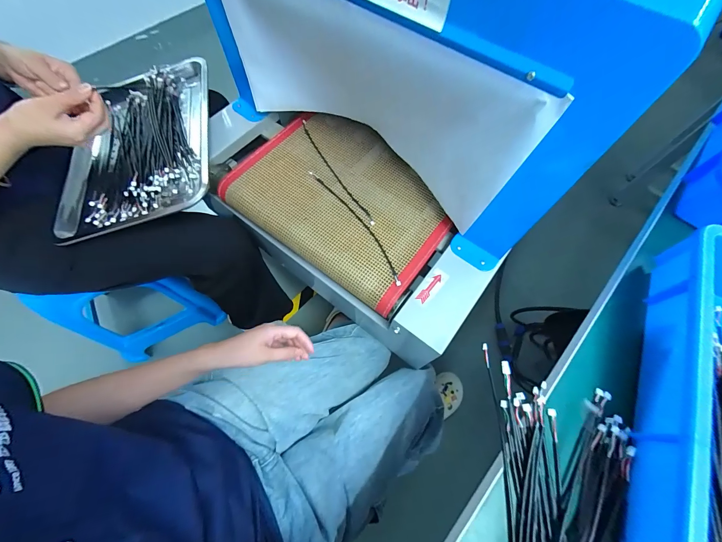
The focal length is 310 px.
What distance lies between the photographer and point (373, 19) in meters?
0.339

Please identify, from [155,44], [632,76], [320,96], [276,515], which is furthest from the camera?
[155,44]

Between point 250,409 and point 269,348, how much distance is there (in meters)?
0.134

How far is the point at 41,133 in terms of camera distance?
0.449 m

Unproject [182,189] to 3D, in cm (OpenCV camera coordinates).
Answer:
(-32.0, -14.6, 54.9)

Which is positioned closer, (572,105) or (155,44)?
(572,105)

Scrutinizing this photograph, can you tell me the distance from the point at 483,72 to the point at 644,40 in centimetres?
12.3

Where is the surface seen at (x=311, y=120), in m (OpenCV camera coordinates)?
(-0.103, -0.313, 0.636)

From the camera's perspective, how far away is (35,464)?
0.242 meters

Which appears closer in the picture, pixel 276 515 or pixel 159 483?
pixel 159 483

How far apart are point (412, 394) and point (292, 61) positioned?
0.612 meters

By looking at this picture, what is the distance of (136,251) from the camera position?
0.589m

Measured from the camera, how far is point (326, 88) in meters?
0.522

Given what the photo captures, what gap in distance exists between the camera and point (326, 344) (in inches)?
23.28

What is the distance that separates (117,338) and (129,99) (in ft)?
2.032

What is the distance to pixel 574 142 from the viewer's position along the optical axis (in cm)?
30.3

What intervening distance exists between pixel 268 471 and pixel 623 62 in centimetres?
61.0

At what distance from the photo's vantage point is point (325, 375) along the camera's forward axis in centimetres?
54.3

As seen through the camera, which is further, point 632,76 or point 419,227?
point 419,227

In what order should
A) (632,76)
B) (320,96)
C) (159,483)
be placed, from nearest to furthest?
(632,76), (159,483), (320,96)

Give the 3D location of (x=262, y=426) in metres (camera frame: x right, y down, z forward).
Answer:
(-0.152, 0.240, 0.471)

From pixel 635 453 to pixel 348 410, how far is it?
0.369 m

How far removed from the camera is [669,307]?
316 millimetres
